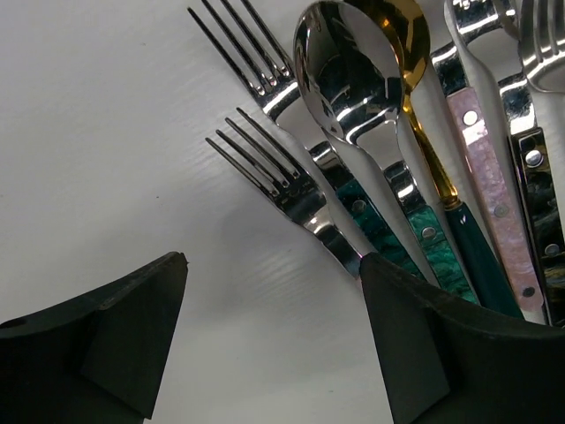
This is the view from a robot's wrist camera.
Question: distance camera the spot at pixel (51, 166)
Tell me briefly.
Answer: Roughly 181 millimetres from the viewpoint.

Question: What's nearer the camera in this picture, the spot at pixel (137, 238) or the spot at pixel (98, 392)? Answer in a sentence.
Answer: The spot at pixel (98, 392) is nearer the lens.

Question: is the spot at pixel (403, 292) more distant from the lens than the spot at pixel (56, 242)
Yes or no?
Answer: no

Question: dist the spot at pixel (403, 292) to the spot at pixel (98, 392)? Tell me briefly.
Answer: Best guess: 80 millimetres.

Question: Taking 60 millimetres as the threshold, is the spot at pixel (385, 361) beyond it from the camera? Yes or no?
Answer: yes

Question: Camera distance of the spot at pixel (84, 33)? Tell me briefly.
Answer: 160 millimetres or so.

Question: Please compute the straight-line distance between the spot at pixel (56, 242) and the spot at pixel (137, 238). Tell me briefly.
Answer: Just about 49 millimetres.

